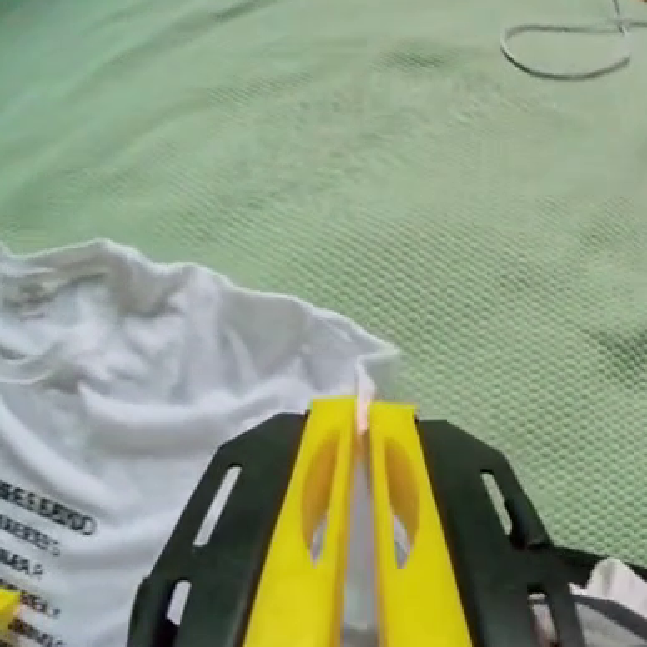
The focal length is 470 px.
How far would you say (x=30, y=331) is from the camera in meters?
0.397

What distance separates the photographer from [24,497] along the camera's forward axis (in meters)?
0.348

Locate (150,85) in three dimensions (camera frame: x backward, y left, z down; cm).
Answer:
(-53.4, 21.5, -29.9)

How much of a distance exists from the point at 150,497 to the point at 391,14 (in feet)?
2.045

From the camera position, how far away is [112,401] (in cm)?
35.4

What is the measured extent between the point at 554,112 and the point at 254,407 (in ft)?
1.426

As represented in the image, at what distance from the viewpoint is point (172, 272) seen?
37.5cm

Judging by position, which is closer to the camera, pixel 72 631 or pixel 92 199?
pixel 72 631

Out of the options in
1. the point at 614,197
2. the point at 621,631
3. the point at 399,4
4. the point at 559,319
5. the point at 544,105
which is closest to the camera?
the point at 621,631

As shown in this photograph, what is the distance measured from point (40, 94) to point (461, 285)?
626 mm

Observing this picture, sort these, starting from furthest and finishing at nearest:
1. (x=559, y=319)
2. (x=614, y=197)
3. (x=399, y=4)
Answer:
(x=399, y=4) → (x=614, y=197) → (x=559, y=319)

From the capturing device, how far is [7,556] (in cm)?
33.1

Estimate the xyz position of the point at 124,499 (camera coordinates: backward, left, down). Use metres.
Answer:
(-0.330, 0.159, 0.130)

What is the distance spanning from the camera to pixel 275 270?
1.285 ft

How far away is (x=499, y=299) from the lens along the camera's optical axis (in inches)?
14.20

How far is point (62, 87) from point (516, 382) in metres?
0.674

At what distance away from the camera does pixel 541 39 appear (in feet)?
1.671

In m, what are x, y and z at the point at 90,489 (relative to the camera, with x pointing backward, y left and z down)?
(-0.339, 0.193, 0.126)

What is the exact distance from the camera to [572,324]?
0.345m

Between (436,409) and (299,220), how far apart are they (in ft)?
0.666

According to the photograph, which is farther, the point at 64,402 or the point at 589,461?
the point at 64,402

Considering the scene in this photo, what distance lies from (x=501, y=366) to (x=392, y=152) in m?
0.235

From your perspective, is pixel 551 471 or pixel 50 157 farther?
pixel 50 157
